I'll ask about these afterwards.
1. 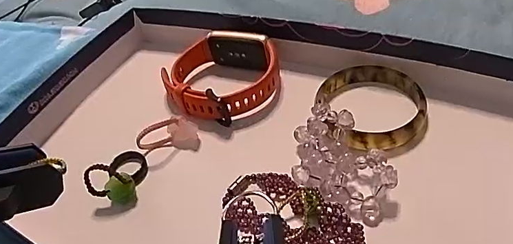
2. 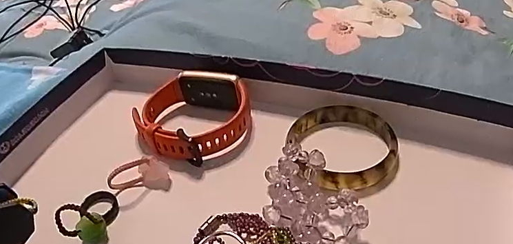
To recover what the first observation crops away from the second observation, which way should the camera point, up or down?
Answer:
up
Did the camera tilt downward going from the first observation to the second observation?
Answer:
no
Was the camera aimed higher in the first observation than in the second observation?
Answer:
no
